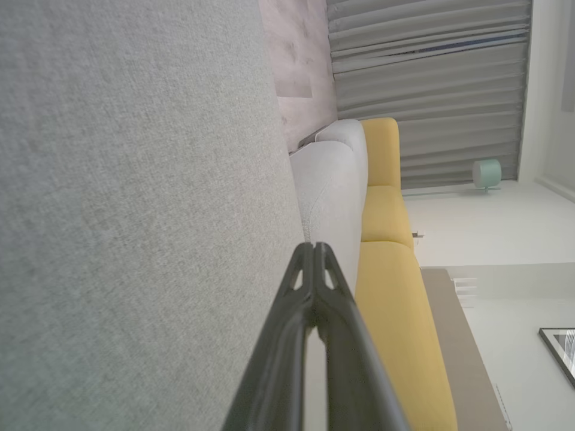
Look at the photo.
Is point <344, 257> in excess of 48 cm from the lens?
yes
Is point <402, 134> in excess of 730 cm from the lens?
no
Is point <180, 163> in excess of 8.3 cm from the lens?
yes
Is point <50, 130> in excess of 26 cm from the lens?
no
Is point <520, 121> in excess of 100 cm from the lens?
yes
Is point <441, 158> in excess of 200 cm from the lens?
yes
